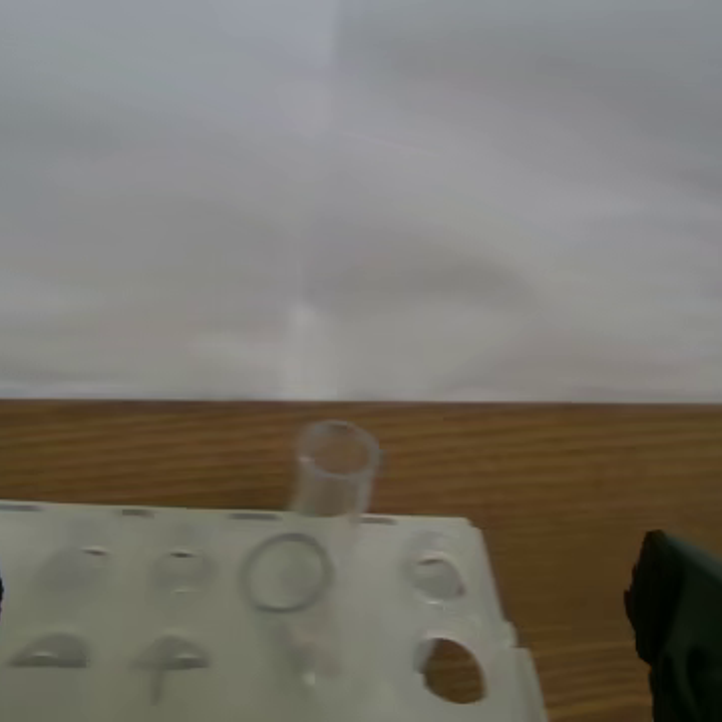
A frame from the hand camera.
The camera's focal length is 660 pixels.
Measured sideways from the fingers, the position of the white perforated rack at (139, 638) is four centimetres to the left.
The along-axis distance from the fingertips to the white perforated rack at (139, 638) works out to three centimetres.
